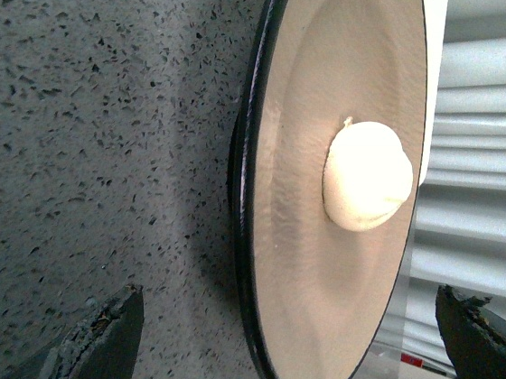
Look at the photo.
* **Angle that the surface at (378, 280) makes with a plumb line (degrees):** 65 deg
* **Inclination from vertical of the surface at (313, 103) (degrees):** 82 deg
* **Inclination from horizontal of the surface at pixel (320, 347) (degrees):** 28 deg
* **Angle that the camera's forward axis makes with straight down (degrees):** 57 deg
